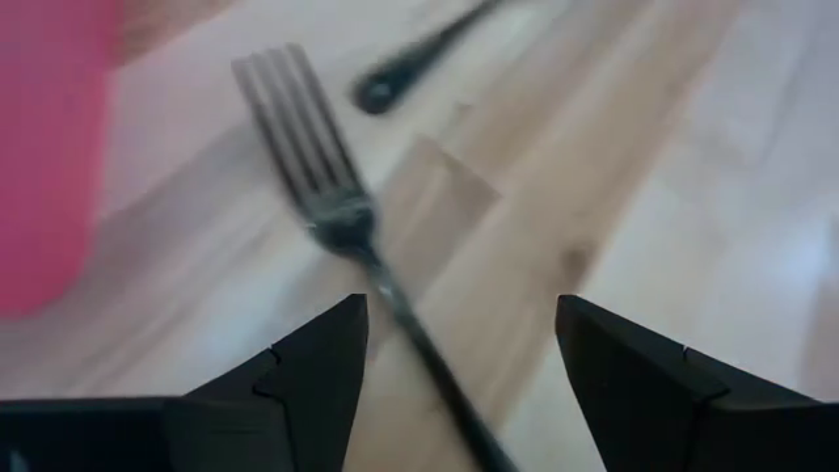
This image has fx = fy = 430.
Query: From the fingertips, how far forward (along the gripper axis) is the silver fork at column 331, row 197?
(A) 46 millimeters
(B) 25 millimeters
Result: A
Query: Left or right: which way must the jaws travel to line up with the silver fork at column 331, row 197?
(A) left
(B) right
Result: A
